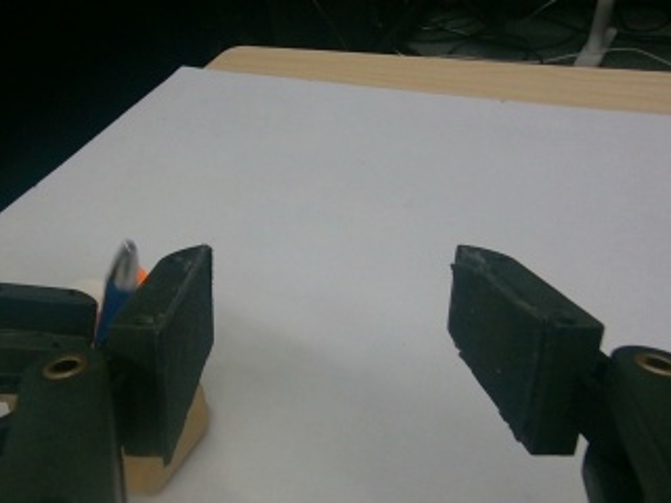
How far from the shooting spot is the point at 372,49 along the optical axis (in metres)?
1.555

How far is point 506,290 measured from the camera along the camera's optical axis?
0.273 feet

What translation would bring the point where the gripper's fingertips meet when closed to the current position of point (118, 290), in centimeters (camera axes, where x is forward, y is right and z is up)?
(7.8, -9.3, -1.1)

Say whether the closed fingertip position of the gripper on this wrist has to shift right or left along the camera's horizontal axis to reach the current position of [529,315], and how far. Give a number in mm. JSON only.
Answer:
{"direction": "right", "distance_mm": 33}

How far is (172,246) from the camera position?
0.355m

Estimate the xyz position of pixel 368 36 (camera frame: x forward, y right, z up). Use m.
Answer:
(1.533, 0.106, 0.719)

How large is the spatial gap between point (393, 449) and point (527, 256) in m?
0.144

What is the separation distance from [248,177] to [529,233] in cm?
22.6

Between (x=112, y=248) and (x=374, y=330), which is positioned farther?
(x=112, y=248)

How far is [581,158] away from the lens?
1.111 feet

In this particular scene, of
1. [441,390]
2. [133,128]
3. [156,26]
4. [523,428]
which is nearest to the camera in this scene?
[523,428]

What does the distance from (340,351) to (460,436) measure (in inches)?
3.06

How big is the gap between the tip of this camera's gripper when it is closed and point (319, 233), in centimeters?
22.4

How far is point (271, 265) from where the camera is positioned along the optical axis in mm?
323

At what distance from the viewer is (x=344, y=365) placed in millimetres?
263

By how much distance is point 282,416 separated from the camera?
0.818 ft

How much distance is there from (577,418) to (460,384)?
179mm

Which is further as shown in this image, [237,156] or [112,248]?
[237,156]

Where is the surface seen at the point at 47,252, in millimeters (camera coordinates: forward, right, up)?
(378, -254, -1)

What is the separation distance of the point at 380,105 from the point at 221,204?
175mm

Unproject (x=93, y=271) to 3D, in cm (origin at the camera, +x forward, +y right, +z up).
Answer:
(35.2, -19.6, -1.6)

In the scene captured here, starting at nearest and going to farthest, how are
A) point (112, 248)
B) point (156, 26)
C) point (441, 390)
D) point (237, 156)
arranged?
point (441, 390), point (112, 248), point (237, 156), point (156, 26)

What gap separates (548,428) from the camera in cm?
7.7

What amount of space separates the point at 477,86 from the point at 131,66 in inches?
39.30

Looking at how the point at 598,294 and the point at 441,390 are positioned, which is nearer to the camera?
the point at 441,390

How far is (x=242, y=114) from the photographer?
46.7cm

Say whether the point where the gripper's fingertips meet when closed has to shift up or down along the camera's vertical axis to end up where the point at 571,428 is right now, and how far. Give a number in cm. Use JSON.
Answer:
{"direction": "down", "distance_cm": 2.2}
